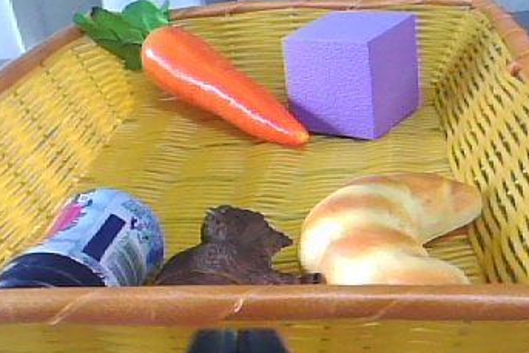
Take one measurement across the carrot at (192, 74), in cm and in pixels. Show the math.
Real size ≈ 3.8 cm
Endpoints: (176, 95), (213, 50)
Apparent size = √((213 − 176)² + (95 − 50)²) = 58 px
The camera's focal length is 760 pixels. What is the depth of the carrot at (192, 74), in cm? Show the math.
Distance from the camera = focal length × real size ÷ apparent size = 760 × 3.8 ÷ 58 = 49.8 cm
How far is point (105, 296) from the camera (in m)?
0.205
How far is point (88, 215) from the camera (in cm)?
29.7
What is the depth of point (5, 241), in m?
0.365
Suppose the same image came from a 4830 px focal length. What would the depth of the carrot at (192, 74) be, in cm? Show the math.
Distance from the camera = focal length × real size ÷ apparent size = 4830 × 3.8 ÷ 58 = 316.4 cm
